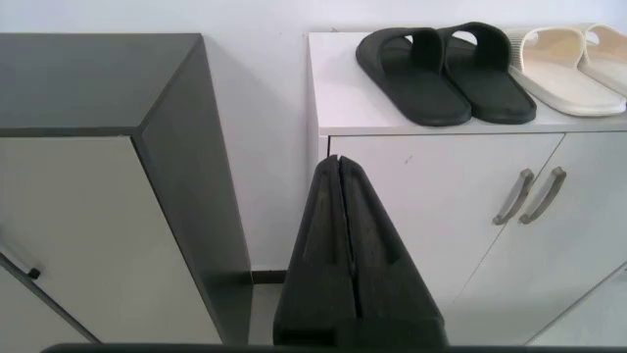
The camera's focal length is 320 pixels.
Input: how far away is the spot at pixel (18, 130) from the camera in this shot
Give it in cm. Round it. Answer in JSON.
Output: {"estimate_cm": 26}
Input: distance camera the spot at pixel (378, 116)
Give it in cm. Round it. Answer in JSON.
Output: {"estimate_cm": 27}
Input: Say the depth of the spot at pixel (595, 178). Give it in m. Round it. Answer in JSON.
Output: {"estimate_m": 0.31}
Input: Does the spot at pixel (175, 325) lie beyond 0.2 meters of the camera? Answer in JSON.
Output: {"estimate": true}
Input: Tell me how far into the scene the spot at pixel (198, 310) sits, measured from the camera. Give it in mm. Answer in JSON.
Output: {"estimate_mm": 479}
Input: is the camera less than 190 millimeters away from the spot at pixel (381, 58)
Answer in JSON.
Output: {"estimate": false}
